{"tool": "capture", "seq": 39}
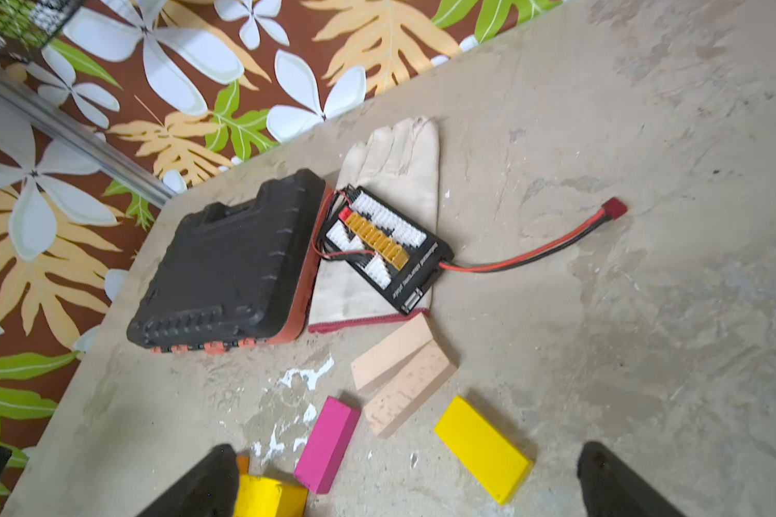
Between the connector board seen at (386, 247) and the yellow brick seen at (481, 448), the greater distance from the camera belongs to the connector board.
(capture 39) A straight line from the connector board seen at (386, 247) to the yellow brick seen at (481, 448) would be 16.8 centimeters long.
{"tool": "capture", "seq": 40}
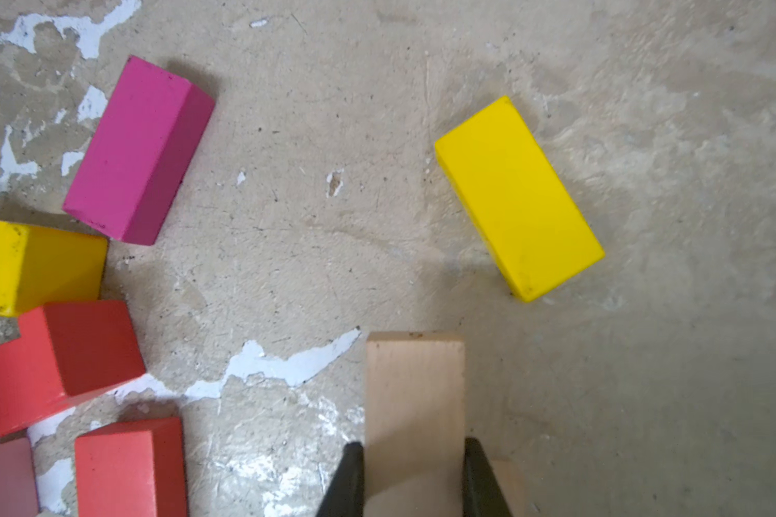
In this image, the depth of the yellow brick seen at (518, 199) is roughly 11.1 centimeters.
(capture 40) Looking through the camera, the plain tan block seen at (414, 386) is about 8.7 centimeters away.
